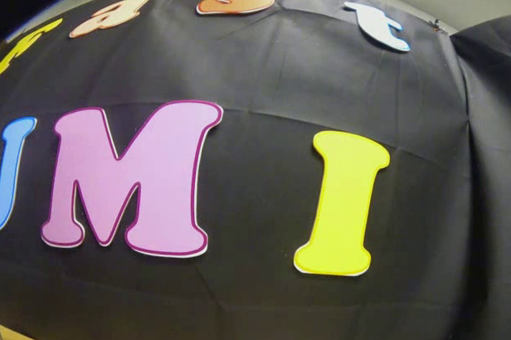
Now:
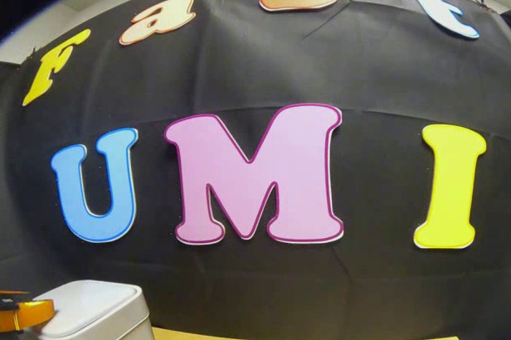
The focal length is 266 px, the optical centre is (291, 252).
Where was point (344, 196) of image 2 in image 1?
[216, 205]
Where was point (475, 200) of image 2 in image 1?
[372, 220]
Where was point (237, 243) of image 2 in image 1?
[96, 249]
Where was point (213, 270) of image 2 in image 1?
[73, 278]
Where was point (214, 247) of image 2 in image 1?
[74, 252]
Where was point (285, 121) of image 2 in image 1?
[163, 117]
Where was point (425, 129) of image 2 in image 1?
[317, 136]
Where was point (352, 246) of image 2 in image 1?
[222, 265]
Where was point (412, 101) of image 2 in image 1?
[310, 106]
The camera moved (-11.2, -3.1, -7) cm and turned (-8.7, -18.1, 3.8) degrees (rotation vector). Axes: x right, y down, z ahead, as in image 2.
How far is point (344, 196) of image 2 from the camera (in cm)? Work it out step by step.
In image 1: (216, 205)
Lens distortion: too large to triangulate
Estimated depth ≈ 51.6 cm
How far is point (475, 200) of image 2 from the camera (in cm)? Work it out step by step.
In image 1: (372, 220)
Lens distortion: too large to triangulate
Estimated depth ≈ 50.2 cm
